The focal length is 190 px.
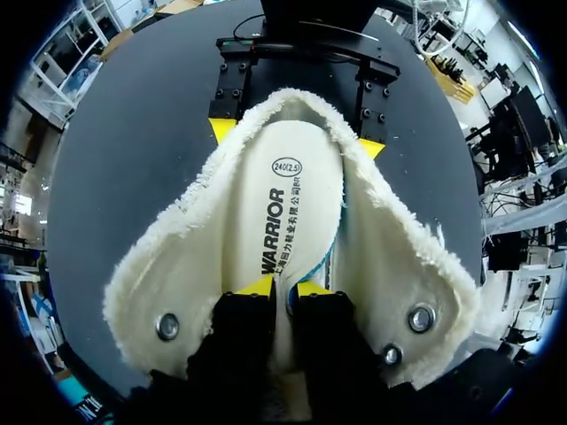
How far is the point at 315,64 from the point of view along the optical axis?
0.158 m

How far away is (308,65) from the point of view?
15.7 centimetres

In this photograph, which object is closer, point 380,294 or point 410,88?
point 380,294

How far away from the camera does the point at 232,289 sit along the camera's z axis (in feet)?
0.310

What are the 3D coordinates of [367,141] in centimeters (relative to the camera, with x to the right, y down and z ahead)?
(5.4, -4.4, 10.9)

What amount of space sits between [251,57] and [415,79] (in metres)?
0.235

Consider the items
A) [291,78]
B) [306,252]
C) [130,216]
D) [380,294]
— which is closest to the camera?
[380,294]

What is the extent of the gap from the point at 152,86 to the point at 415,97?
0.325 m

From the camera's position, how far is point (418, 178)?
14.1 cm

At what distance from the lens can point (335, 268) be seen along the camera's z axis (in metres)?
0.101

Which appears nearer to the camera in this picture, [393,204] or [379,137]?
[393,204]

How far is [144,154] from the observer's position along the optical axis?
13.4cm

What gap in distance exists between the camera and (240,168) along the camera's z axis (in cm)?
9.9

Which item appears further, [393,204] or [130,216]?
[130,216]

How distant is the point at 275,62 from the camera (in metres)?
0.156

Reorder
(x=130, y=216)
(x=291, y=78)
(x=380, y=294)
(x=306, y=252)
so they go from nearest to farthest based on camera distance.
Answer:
(x=380, y=294), (x=306, y=252), (x=130, y=216), (x=291, y=78)

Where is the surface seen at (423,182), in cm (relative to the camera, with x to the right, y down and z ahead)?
(13.1, -2.4, 14.1)

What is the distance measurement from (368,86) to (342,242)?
10.6 centimetres

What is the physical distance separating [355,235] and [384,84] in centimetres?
10.8

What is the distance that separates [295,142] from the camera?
0.106 metres

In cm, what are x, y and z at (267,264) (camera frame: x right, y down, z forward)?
(-1.0, 3.1, 10.0)

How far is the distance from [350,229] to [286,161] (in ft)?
0.170

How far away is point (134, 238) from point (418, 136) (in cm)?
28.9
